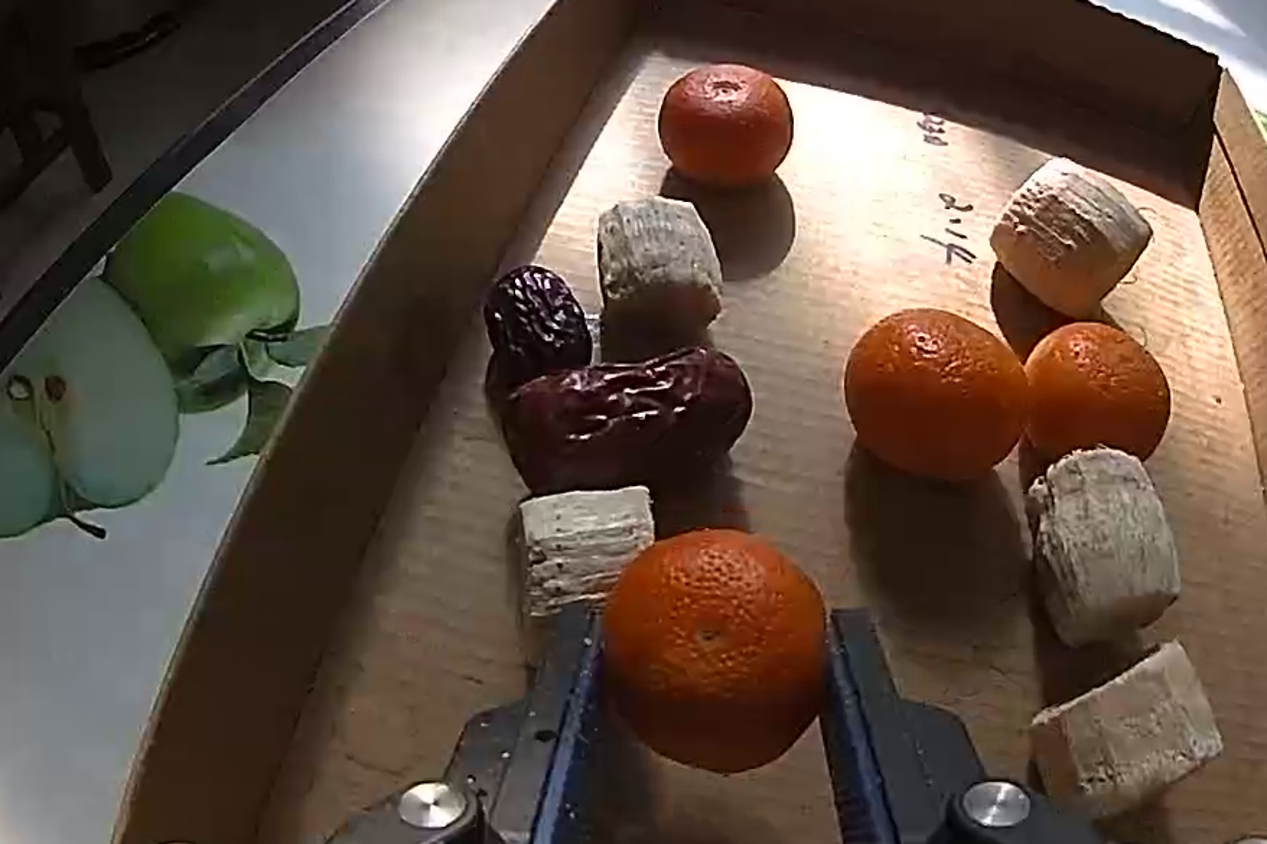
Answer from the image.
What depth would a depth sensor at the camera report for the shallow cardboard tray near (x=1253, y=183)? Give it in inches.
Around 8.8 inches.
Give me the width of the orange mandarin near (x=715, y=648), please. Give it in inches.
Around 1.1 inches, I'd say.
How far away does the orange mandarin near (x=715, y=648) sit from the point where this was shot? Give it in inches.
I'd say 4.1 inches.
Please compute the straight-line distance between the orange mandarin near (x=715, y=648) and the shallow cardboard tray near (x=1253, y=183). Give it in inches.
About 8.7 inches.
